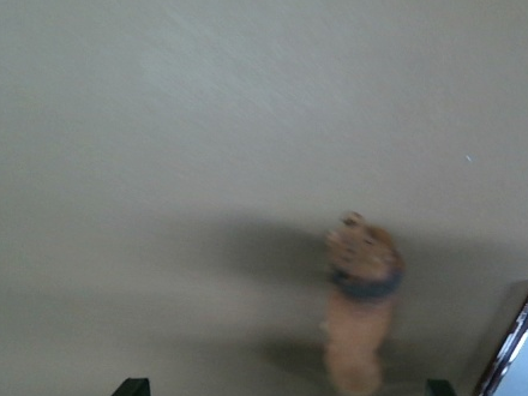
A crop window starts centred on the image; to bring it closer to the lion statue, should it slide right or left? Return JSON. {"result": "right"}
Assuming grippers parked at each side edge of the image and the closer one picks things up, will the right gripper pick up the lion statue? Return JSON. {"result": "yes"}
